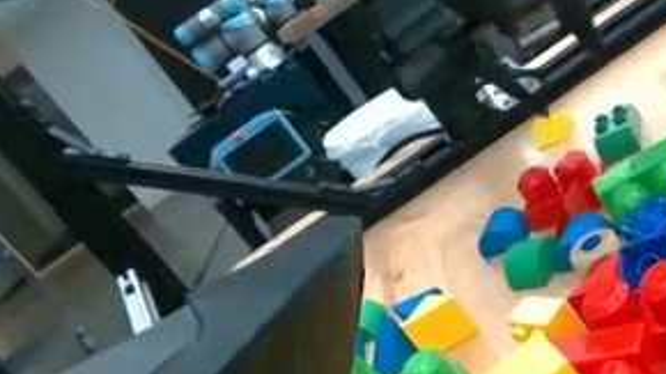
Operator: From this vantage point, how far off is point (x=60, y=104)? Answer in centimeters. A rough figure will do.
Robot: About 476 cm.
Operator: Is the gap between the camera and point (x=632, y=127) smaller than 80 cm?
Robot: Yes.
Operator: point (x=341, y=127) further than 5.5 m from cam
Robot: No.
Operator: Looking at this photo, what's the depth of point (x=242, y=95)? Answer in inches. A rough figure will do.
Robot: About 117 in.
